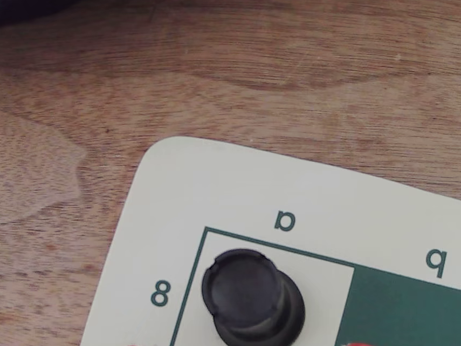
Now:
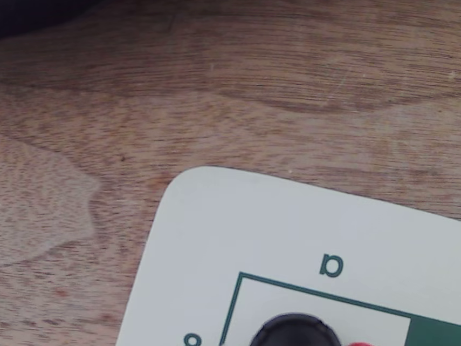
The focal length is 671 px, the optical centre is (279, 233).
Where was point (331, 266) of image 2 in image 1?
[285, 221]
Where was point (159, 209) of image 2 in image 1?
[137, 173]
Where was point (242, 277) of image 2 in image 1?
[207, 231]
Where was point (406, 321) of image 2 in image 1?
[350, 270]
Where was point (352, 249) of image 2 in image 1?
[303, 206]
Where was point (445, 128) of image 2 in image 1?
[389, 103]
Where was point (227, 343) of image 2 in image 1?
[192, 289]
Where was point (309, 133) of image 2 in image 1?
[269, 107]
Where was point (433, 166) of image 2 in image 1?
[378, 136]
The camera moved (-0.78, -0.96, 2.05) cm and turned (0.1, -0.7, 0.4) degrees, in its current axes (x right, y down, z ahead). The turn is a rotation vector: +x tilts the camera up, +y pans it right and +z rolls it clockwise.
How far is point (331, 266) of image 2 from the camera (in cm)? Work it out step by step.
Same point in image 1: (285, 221)
Lens distortion: small
With the camera's turn undone = (285, 221) rotated by (-0.1, 0.7, -0.4) degrees = (293, 222)
Disparity in y = 222 - 266 = -44 px
Pixels from centre = 222 - 233 = -11 px
Depth = (focal length × move down - pixels from centre × move ahead) / disparity = (671 × (-0.96) - (-11) × 2.05) / (-44) = (-644.16 - (-22.55)) / (-44) = -621.61 / (-44) = 14.1 cm
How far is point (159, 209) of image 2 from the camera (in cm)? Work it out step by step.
Same point in image 1: (137, 173)
Lens distortion: small
With the camera's turn undone = (137, 173) rotated by (-0.1, 0.7, -0.4) degrees = (145, 175)
Disparity in y = 175 - 209 = -34 px
Pixels from centre = 175 - 233 = -58 px
Depth = (focal length × move down - pixels from centre × move ahead) / disparity = (671 × (-0.96) - (-58) × 2.05) / (-34) = (-644.16 - (-118.9)) / (-34) = -525.26 / (-34) = 15.4 cm
